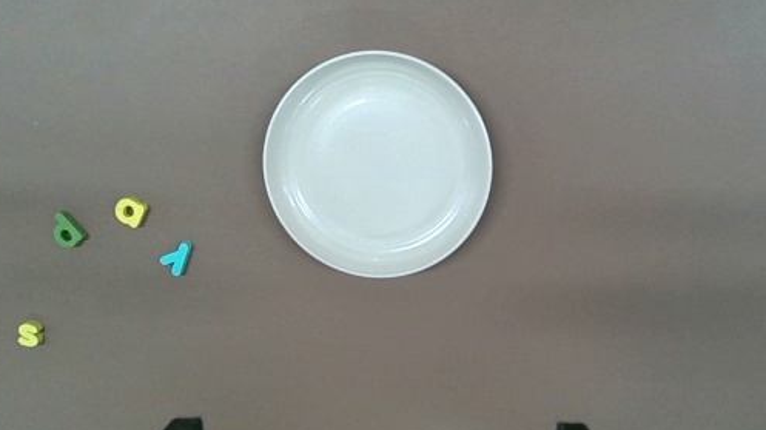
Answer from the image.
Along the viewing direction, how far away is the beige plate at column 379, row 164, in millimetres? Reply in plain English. I'd say 537mm.
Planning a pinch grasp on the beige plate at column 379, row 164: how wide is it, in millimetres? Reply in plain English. The beige plate at column 379, row 164: about 200mm.
